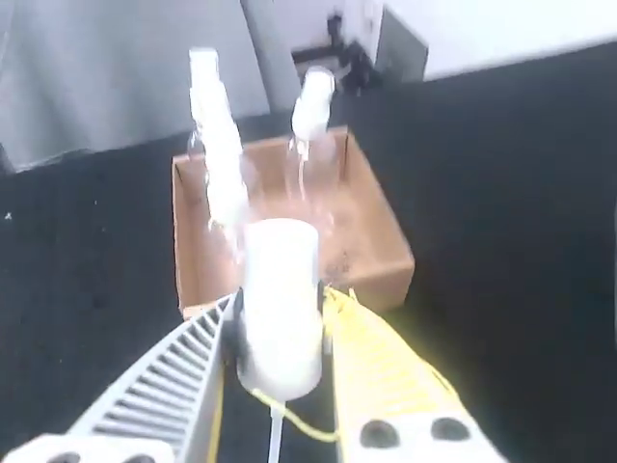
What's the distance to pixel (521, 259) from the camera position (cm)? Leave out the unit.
37
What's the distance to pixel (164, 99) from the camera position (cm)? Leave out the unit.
66
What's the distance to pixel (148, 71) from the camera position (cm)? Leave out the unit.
63
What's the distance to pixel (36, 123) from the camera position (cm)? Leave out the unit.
59
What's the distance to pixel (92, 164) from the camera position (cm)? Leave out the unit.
48
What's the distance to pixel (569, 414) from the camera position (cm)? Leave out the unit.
29
